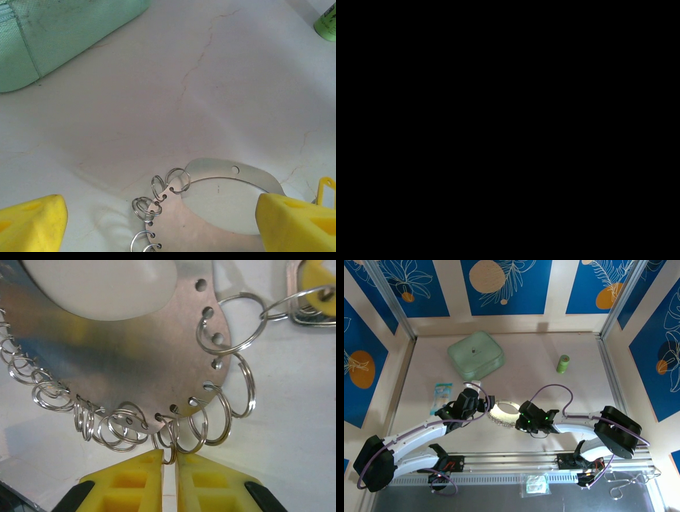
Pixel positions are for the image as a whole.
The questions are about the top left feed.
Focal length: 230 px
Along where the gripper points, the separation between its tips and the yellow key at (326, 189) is 0.127 m.
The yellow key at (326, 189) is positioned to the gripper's right.
